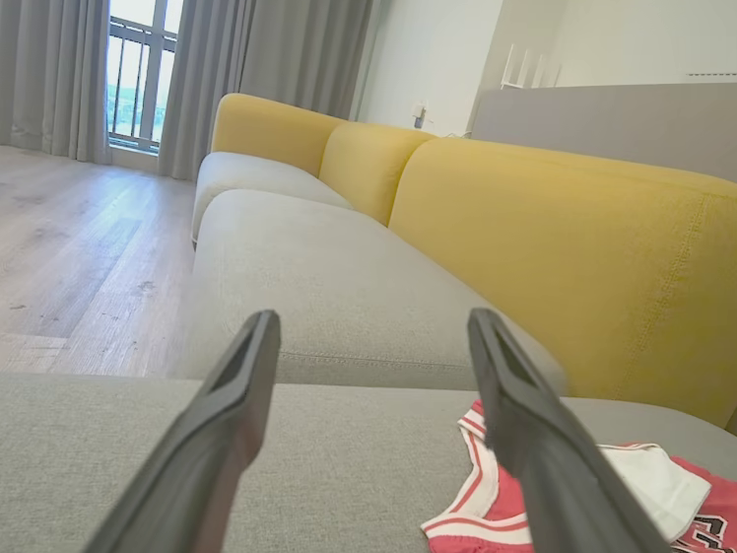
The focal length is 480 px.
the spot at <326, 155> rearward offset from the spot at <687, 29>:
1.30 m.
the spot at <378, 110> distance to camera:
3.00 m.
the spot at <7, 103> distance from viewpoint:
3.01 m.
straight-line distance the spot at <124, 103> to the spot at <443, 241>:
3.00 m.
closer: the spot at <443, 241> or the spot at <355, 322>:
The spot at <355, 322>.
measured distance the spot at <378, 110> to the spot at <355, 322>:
2.58 m.
